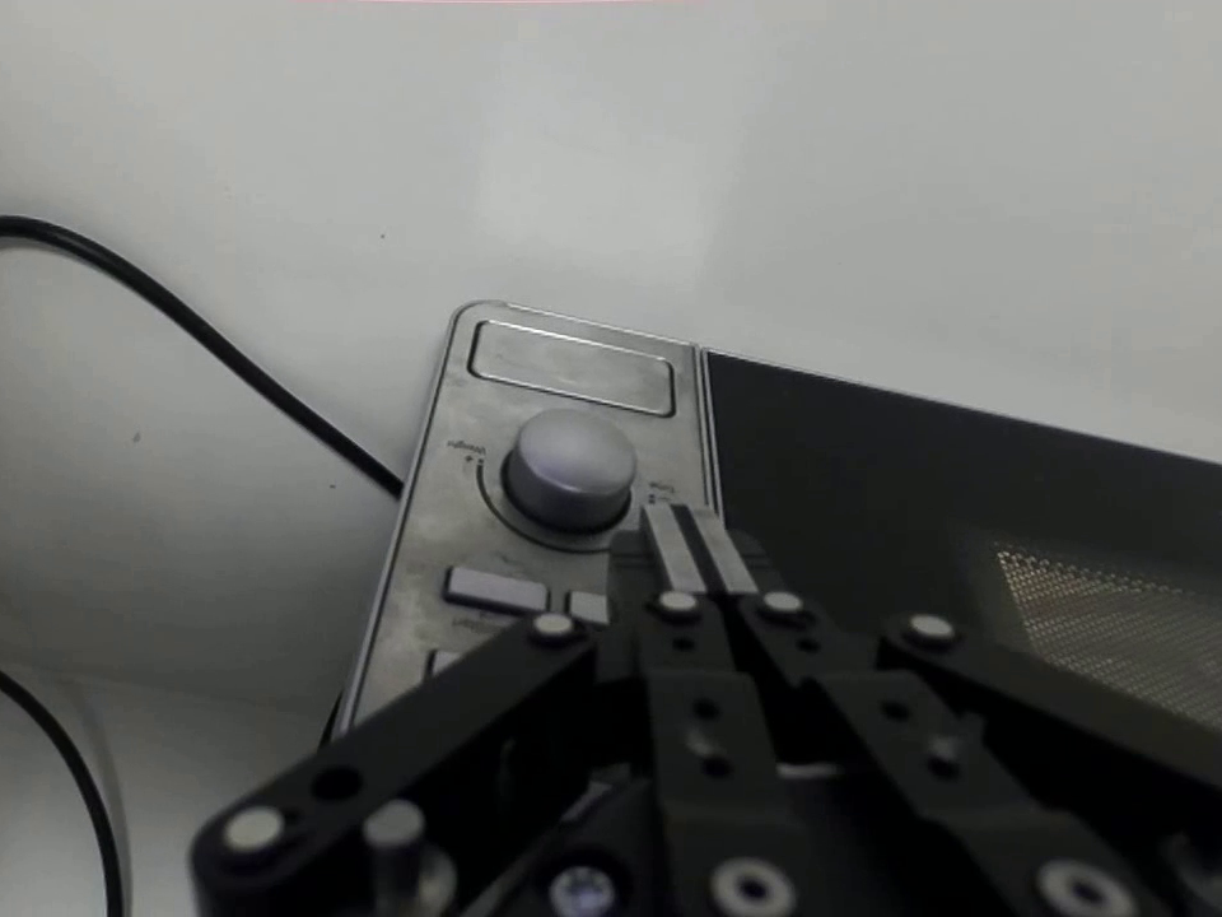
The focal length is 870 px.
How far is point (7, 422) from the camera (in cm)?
35.5
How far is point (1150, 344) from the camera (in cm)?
27.6
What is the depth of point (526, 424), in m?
0.217
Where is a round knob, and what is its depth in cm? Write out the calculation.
Location: (574, 469)
Edges: (508, 453), (632, 487)
Size in the image = √((632 - 508)² + (487 - 453)²) = 129 px
Real size ≈ 3.1 cm
Depth = focal length × real size / size in the image = 870 × 3.1 / 129 = 20.9 cm
